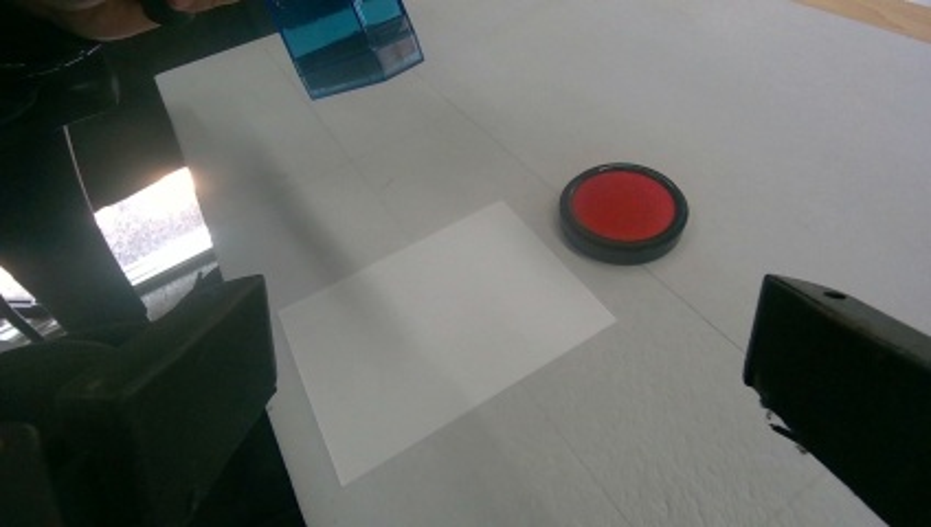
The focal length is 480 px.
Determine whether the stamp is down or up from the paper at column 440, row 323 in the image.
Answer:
Up.
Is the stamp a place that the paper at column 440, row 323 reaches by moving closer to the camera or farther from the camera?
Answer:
Closer.
